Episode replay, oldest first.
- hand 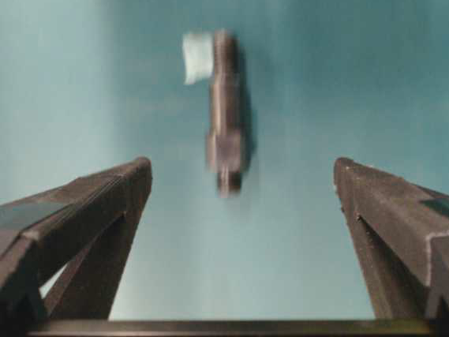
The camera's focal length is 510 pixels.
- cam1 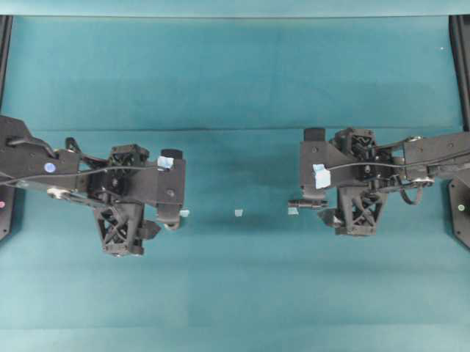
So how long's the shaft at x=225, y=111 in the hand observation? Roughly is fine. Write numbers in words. Seven centimetres.
